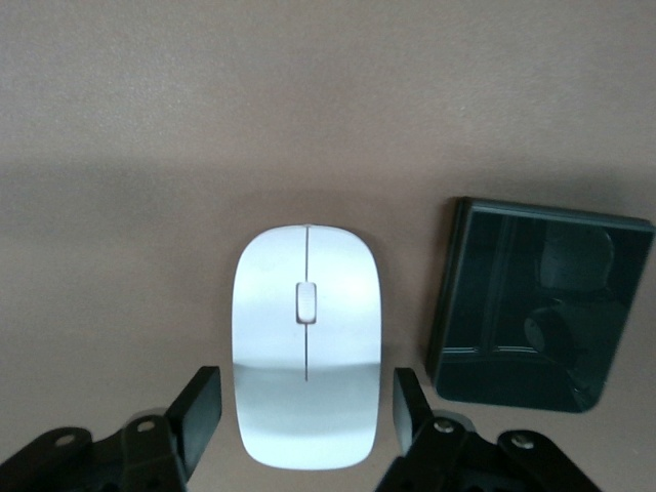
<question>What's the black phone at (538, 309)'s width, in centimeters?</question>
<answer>About 7.3 cm.</answer>
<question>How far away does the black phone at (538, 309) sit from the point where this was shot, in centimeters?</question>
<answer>About 15.3 cm.</answer>
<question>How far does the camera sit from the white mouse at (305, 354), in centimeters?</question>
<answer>About 14.5 cm.</answer>
